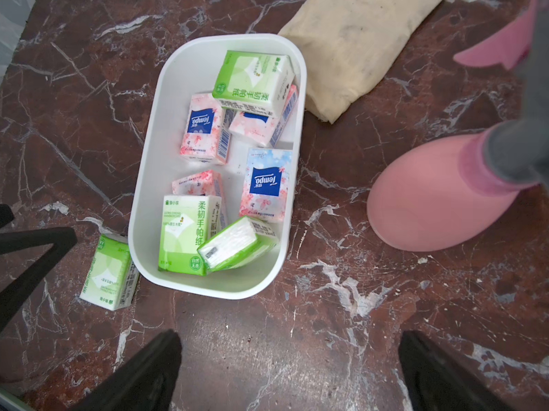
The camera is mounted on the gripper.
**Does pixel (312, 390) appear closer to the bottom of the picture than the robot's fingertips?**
Yes.

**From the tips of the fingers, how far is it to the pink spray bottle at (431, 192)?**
11.1 cm.

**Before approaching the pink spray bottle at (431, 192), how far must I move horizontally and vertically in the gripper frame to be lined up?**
Right: 8.4 cm, then up: 3.3 cm.

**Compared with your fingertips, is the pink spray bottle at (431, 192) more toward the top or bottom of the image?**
Top.

